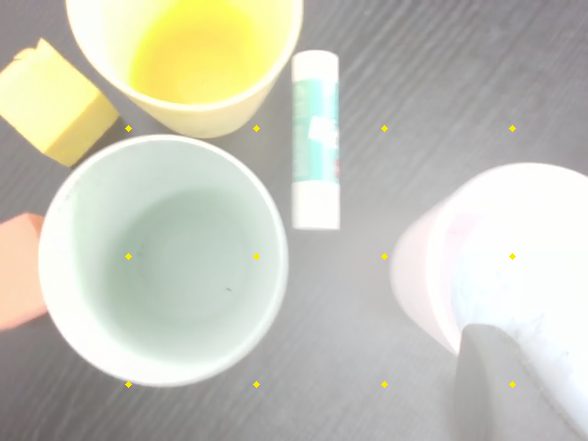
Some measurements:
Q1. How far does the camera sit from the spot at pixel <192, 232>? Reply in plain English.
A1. It's 24.6 cm away.

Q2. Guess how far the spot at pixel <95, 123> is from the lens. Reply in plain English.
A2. About 24.9 cm from the camera.

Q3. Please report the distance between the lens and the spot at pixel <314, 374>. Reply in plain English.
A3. That's 27.0 cm.

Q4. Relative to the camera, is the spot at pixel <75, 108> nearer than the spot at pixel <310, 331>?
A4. yes

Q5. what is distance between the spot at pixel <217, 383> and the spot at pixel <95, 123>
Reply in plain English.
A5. Estimated: 13.2 cm.

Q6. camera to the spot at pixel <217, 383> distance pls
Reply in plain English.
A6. That's 26.6 cm.

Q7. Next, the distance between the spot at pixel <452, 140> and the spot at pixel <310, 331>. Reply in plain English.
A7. I'd say 12.0 cm.

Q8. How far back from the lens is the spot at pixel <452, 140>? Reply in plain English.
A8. Maybe 28.6 cm.

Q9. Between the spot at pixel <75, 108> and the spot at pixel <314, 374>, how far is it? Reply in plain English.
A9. My estimate is 16.0 cm.

